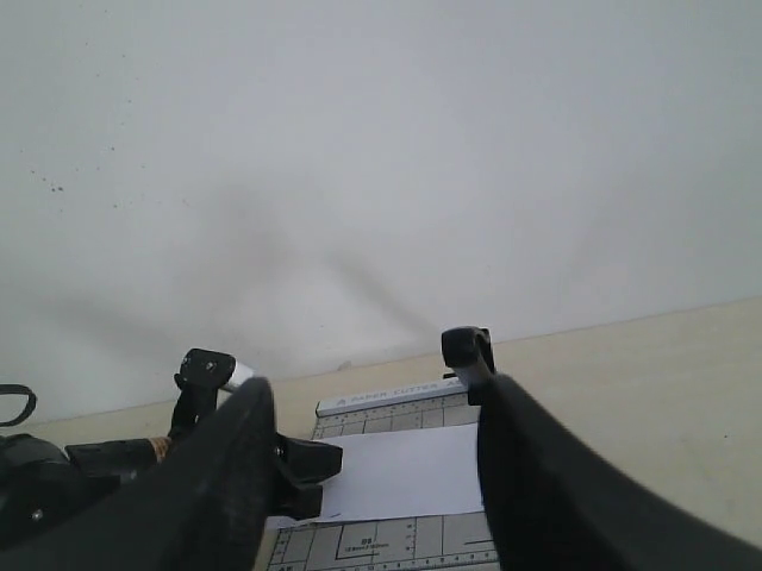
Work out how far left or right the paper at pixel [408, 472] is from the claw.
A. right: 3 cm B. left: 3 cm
A
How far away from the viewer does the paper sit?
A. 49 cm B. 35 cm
A
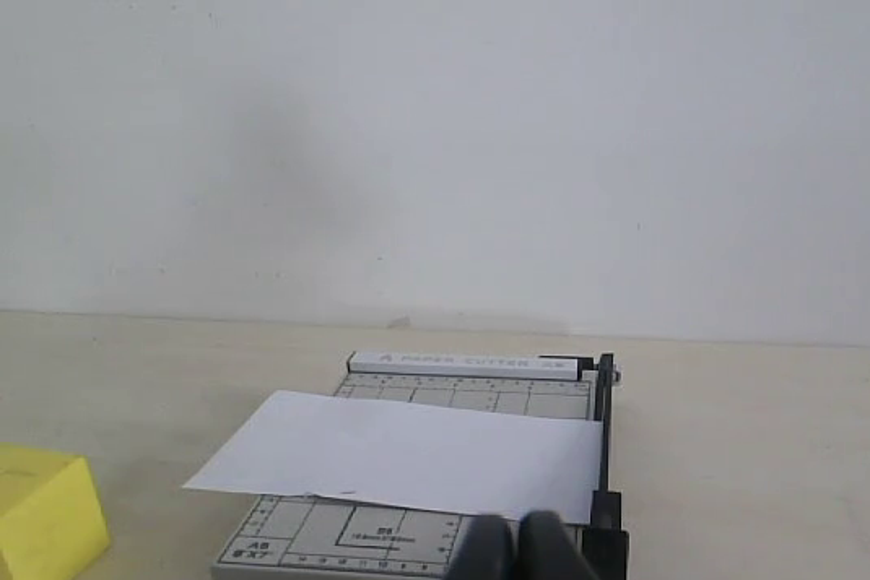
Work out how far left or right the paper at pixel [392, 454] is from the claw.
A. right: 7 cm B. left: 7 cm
B
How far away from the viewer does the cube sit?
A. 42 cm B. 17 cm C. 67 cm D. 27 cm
A
